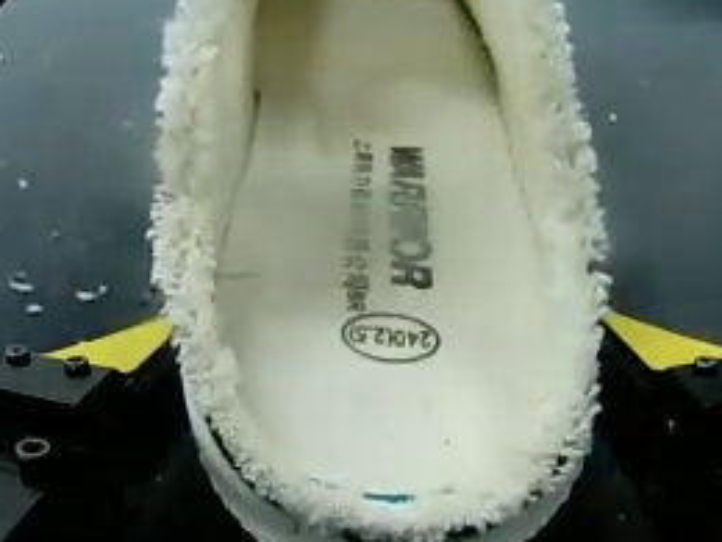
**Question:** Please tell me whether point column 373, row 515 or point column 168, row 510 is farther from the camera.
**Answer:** point column 168, row 510

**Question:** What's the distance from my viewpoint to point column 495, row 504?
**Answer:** 3.1 inches

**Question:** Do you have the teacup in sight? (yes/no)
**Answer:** no

